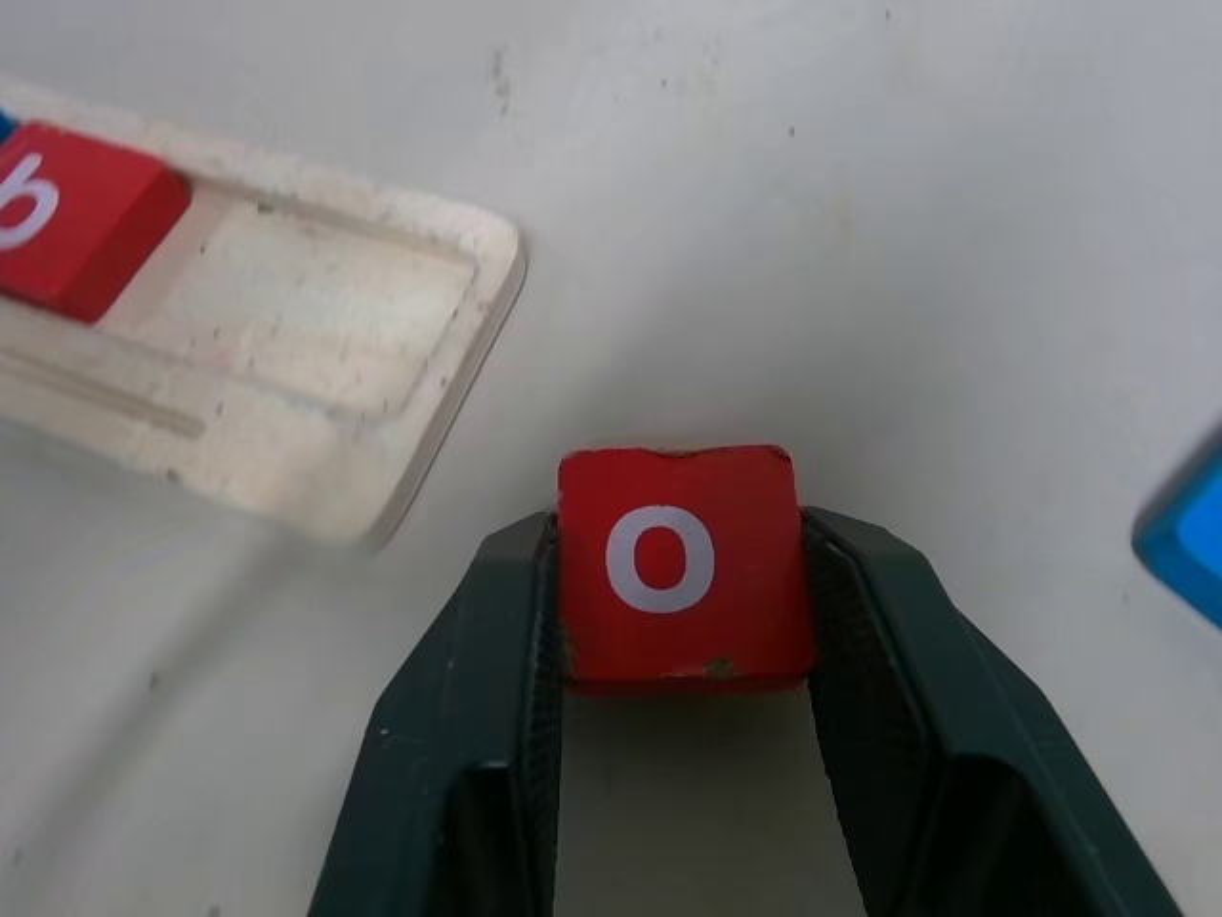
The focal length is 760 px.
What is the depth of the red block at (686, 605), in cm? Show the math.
Physical span ≈ 2.8 cm
Endpoints: (684, 454), (688, 693)
Apparent span = √((688 - 684)² + (693 - 454)²) = 239 px
Distance = focal length × physical span / apparent span = 760 × 2.8 / 239 = 8.9 cm
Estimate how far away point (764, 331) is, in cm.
11.7
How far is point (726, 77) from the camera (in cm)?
14.0
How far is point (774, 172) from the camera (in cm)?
12.9
